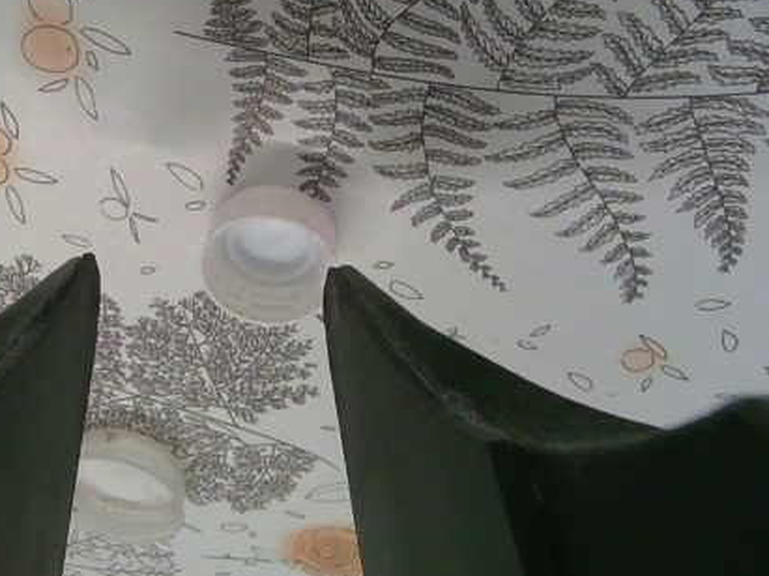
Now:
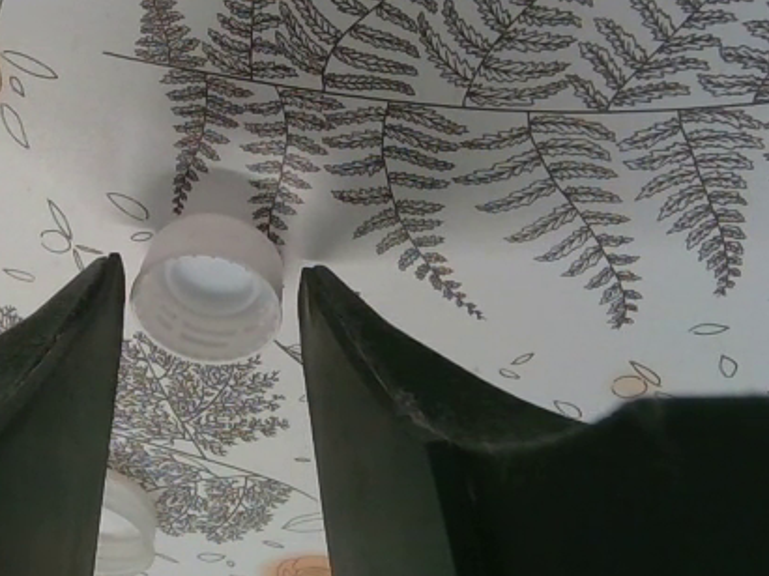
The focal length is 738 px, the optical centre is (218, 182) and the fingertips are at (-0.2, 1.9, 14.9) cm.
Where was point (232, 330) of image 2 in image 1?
[286, 295]
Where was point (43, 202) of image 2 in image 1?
[106, 171]
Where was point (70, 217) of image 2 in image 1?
[129, 186]
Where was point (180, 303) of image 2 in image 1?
[238, 268]
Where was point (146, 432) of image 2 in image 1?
[182, 399]
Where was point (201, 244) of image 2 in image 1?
[257, 212]
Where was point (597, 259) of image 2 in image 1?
[613, 235]
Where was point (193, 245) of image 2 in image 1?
[250, 213]
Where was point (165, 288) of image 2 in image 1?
[225, 252]
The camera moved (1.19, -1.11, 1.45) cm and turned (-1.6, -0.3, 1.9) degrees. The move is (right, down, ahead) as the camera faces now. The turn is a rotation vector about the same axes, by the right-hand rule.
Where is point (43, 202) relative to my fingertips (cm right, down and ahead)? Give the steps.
Same point in image 1: (106, 171)
Lens distortion: small
Without the rotation = (106, 171) rotated by (1.6, 0.3, -1.9) degrees = (109, 154)
Shift in x = 109 - 43 = 66 px
Pixels from centre = 109 - 218 = -109 px
Depth = (focal length × move right - pixels from centre × move ahead) / shift = (738 × 1.19 - (-109) × 1.45) / 66 = (878.22 - (-158.05)) / 66 = 1036.27 / 66 = 15.7 cm
Right of the camera = (x - centre x) × depth / focal length = (43 - 218) × 15.7 / 738 = -3.7 cm
Down from the camera = (y - centre y) × depth / focal length = (202 - 182) × 15.7 / 738 = 0.4 cm
Offset = (right, down, depth) - fingertips = (-3.7, 0.4, 15.7) - (-0.2, 1.9, 14.9) = (-3.5, -1.5, 0.8) cm
If I closed now, would that point be between the fingertips? no
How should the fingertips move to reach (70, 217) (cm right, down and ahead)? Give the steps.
Same point in image 1: (129, 186)
Lens distortion: small
Without the rotation = (129, 186) rotated by (1.6, 0.3, -1.9) degrees = (133, 168)
Shift in x = 133 - 70 = 63 px
Pixels from centre = 133 - 218 = -85 px
Depth = (focal length × move right - pixels from centre × move ahead) / shift = (738 × 1.19 - (-85) × 1.45) / 63 = (878.22 - (-123.25)) / 63 = 1001.47 / 63 = 15.9 cm
Right of the camera = (x - centre x) × depth / focal length = (70 - 218) × 15.9 / 738 = -3.2 cm
Down from the camera = (y - centre y) × depth / focal length = (217 - 182) × 15.9 / 738 = 0.8 cm
Offset = (right, down, depth) - fingertips = (-3.2, 0.8, 15.9) - (-0.2, 1.9, 14.9) = (-3.0, -1.1, 1.0) cm
If I closed now, would that point be between the fingertips? maybe
